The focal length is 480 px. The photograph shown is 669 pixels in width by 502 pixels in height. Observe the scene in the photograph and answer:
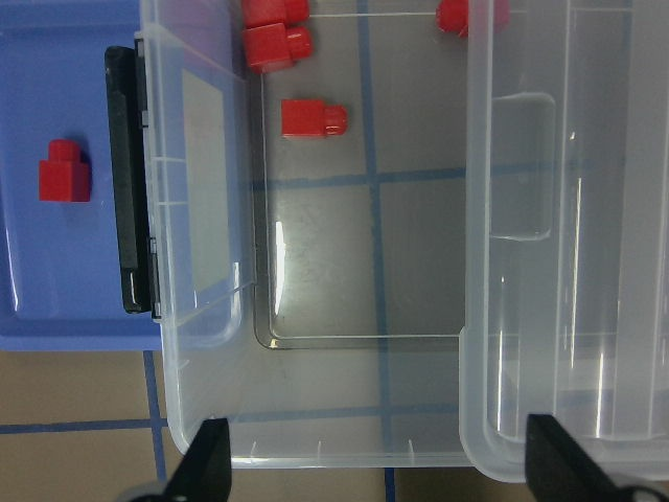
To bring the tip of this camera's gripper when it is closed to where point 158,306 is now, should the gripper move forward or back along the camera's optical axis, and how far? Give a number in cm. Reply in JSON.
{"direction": "forward", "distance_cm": 16.2}

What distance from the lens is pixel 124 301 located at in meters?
0.34

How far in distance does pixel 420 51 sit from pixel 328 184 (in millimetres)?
150

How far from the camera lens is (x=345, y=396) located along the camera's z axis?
49.6cm

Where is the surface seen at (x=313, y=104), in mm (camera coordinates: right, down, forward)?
(-21, -131, 426)

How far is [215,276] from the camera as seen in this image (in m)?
0.38

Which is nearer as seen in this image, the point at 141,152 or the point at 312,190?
the point at 141,152

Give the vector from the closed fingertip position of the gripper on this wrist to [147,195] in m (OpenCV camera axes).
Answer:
(-0.136, -0.095, 0.155)

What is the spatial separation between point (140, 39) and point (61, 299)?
0.31 meters

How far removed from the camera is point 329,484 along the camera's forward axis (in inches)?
19.96

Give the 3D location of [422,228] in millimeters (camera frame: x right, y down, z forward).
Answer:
(84, -24, 474)

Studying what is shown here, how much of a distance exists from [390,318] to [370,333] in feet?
0.08

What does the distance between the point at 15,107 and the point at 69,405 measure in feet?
1.00

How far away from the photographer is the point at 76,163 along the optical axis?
1.488 feet

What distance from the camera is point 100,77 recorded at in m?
0.46

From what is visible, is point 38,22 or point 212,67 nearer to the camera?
point 212,67

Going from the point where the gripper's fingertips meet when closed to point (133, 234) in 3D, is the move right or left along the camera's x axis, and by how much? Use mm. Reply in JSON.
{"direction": "left", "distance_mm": 150}

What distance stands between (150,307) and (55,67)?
0.28 m

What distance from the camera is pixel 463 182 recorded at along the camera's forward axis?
1.531 ft

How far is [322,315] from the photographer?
0.48 metres

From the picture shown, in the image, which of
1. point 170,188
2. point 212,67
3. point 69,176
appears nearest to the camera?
point 170,188

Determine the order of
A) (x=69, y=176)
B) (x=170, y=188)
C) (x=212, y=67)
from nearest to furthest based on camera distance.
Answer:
1. (x=170, y=188)
2. (x=212, y=67)
3. (x=69, y=176)

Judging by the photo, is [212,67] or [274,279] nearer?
[212,67]

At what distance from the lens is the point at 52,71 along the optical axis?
1.518 feet

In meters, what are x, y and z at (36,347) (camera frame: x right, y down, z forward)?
(-0.296, 0.093, 0.476)

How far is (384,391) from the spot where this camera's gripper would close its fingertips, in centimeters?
34.7

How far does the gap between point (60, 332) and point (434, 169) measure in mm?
402
